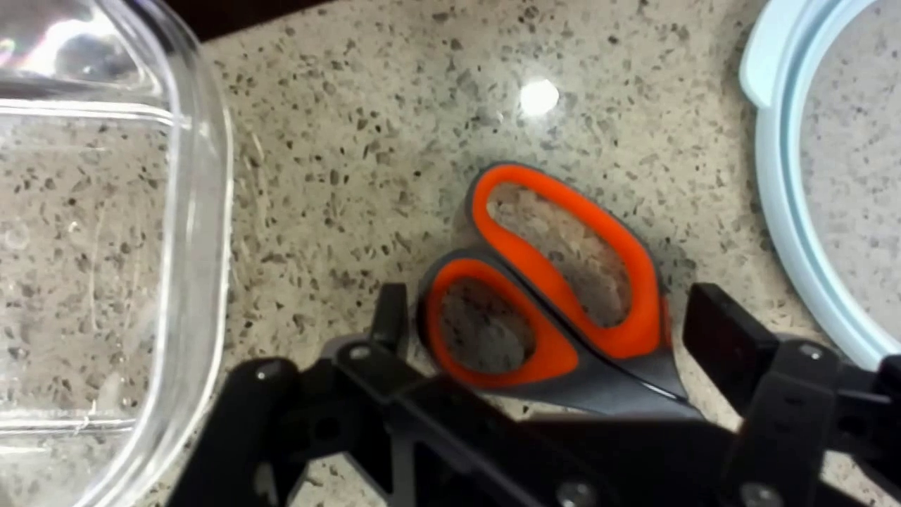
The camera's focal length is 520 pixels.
Q: When the container at (117, 129) is moved to the scissors, is the motion up or down in the image?
A: down
Q: The camera is staying still. Which way should the scissors move so it's centred from side to side in the photo?
A: left
Q: To head to the lid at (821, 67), should the scissors move down or up in the image?
A: up
Q: In this gripper camera view, is the scissors narrow enough to fit between fingers that open to 19 centimetres? Answer yes or no.
A: Yes
Q: In the frame, is the lid to the right or to the left of the container at (117, 129)?
A: right
